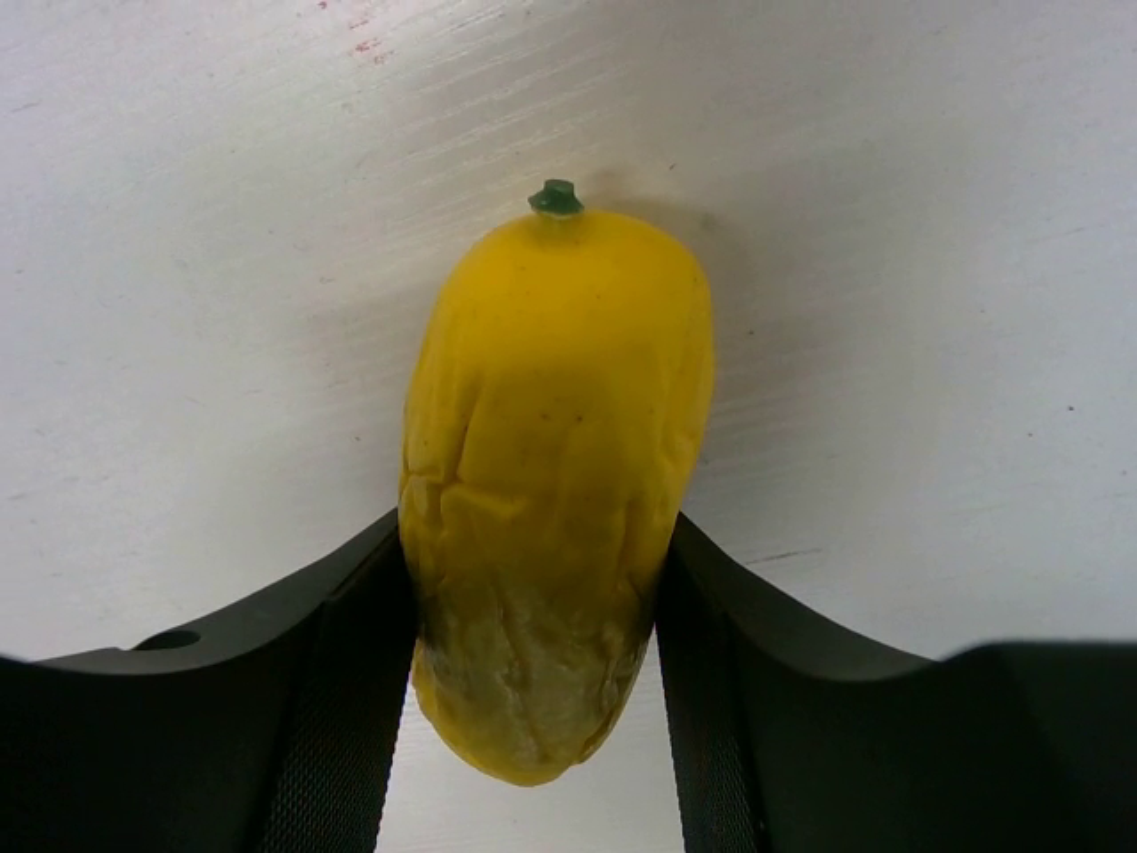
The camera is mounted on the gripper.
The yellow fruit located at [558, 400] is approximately 4 cm in width.
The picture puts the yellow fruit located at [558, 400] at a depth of 9 cm.
